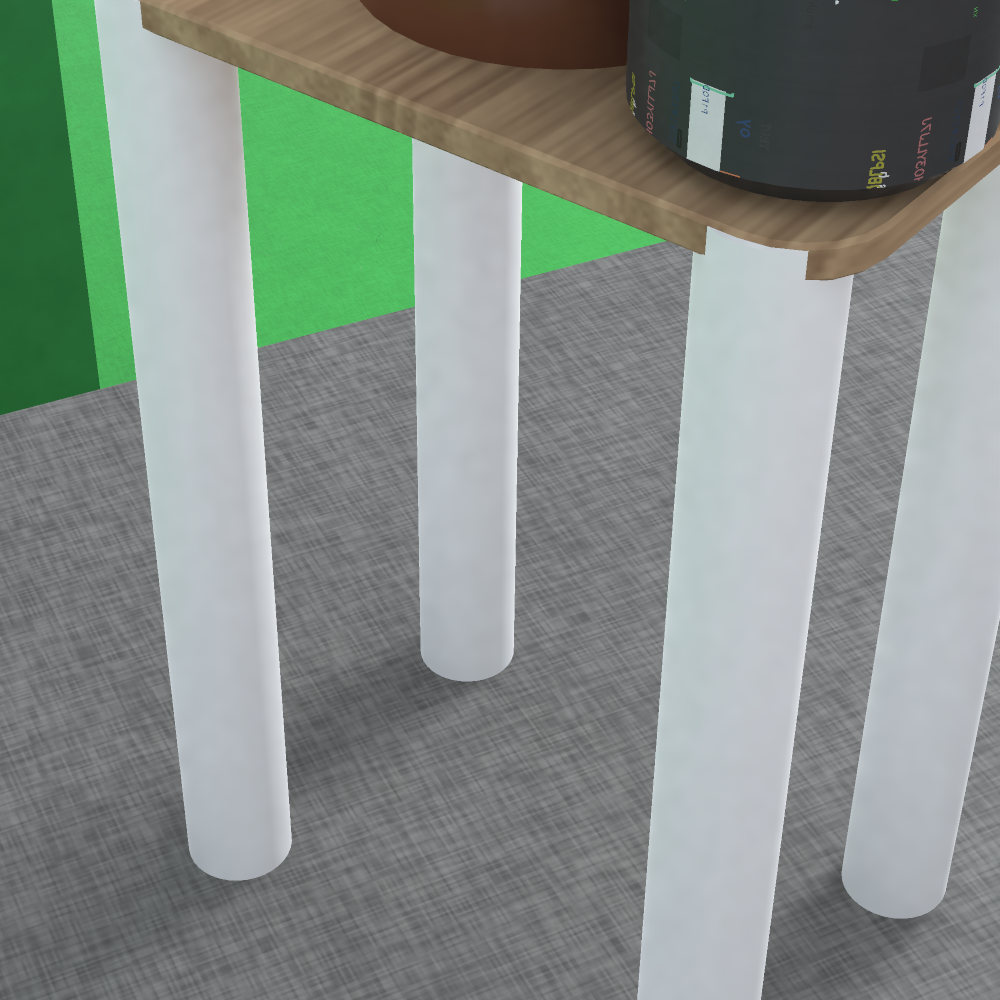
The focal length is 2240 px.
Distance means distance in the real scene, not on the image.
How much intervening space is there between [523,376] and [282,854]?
0.809ft

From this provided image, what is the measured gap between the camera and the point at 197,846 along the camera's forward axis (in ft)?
2.045

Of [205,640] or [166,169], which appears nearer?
[166,169]

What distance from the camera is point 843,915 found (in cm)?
61.8

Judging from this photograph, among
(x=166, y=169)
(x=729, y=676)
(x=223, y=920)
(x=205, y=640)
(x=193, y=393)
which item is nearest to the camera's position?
(x=729, y=676)

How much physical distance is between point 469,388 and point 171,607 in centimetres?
10.8

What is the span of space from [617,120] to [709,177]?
0.085 ft

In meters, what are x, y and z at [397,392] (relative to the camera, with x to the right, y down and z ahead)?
(-0.037, -0.039, 0.808)

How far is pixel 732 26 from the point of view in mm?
377

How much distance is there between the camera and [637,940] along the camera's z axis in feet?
2.001

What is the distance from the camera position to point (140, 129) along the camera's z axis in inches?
18.86

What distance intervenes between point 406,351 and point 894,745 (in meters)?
0.308

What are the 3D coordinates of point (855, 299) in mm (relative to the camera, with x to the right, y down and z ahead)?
(136, -77, 859)

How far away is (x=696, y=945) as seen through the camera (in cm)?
50.1

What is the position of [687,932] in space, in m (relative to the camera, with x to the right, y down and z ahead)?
(0.042, 0.096, 0.499)

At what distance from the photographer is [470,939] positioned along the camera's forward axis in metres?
0.610

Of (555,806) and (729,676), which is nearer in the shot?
(729,676)

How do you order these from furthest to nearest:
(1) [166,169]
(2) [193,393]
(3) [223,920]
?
(3) [223,920] > (2) [193,393] > (1) [166,169]

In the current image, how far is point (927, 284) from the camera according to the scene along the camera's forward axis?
86.8cm

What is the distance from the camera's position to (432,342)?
2.019ft

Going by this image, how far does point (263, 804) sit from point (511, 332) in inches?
5.75
